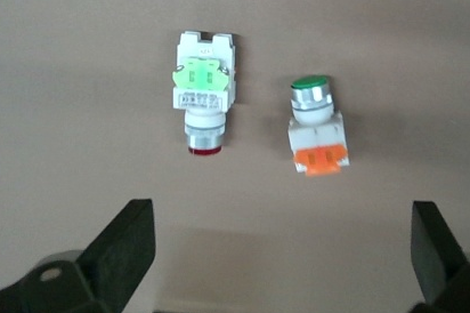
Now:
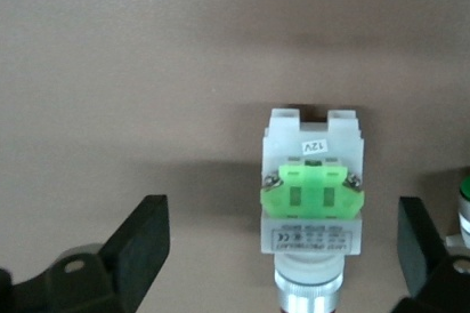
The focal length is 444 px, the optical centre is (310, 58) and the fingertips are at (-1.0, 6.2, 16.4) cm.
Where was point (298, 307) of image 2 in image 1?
[196, 143]
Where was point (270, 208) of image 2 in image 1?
[178, 82]
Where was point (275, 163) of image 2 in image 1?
[181, 58]
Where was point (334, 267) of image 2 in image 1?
[216, 120]
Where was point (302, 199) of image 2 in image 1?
[195, 78]
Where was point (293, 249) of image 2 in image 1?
[190, 107]
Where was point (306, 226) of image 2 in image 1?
[197, 94]
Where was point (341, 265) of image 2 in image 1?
[222, 121]
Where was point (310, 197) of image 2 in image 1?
[200, 77]
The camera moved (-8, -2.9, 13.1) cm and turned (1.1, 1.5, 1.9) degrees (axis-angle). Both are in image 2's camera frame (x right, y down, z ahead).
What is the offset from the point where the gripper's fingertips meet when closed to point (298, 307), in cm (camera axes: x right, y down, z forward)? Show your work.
Same point in image 1: (196, 143)
Lens distortion: small
Without the rotation = (196, 143) rotated by (-1.1, -1.5, -1.9) degrees = (186, 156)
Disparity in y = 156 − 307 = -151 px
Pixels from centre = 156 − 58 = 98 px
Depth = (focal length × move down − pixels from centre × move ahead) ÷ disparity = (444 × (-2.9) − 98 × 13.1) ÷ (-151) = (-1287.6 − 1283.8) ÷ (-151) = -2571.4 ÷ (-151) = 17.0 cm
Right of the camera = (x − centre x) × depth ÷ focal length = (298 − 310) × 17.0 ÷ 444 = -0.5 cm
Down from the camera = (y − centre y) × depth ÷ focal length = (307 − 58) × 17.0 ÷ 444 = 9.5 cm
Offset = (right, down, depth) − fingertips = (-0.5, 9.5, 17.0) − (-1.0, 6.2, 16.4) = (0.5, 3.3, 0.6) cm
If I closed now, would that point be between the fingertips? no
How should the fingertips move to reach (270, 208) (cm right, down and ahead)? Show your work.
Same point in image 1: (178, 82)
Lens distortion: small
Without the rotation = (178, 82) rotated by (-1.1, -1.5, -1.9) degrees = (166, 95)
Disparity in y = 95 − 208 = -113 px
Pixels from centre = 95 − 58 = 37 px
Depth = (focal length × move down − pixels from centre × move ahead) ÷ disparity = (444 × (-2.9) − 37 × 13.1) ÷ (-113) = (-1287.6 − 484.7) ÷ (-113) = -1772.3 ÷ (-113) = 15.7 cm
Right of the camera = (x − centre x) × depth ÷ focal length = (270 − 310) × 15.7 ÷ 444 = -1.4 cm
Down from the camera = (y − centre y) × depth ÷ focal length = (208 − 58) × 15.7 ÷ 444 = 5.3 cm
Offset = (right, down, depth) − fingertips = (-1.4, 5.3, 15.7) − (-1.0, 6.2, 16.4) = (-0.4, -0.9, -0.7) cm
If I closed now, would that point be between the fingertips? yes
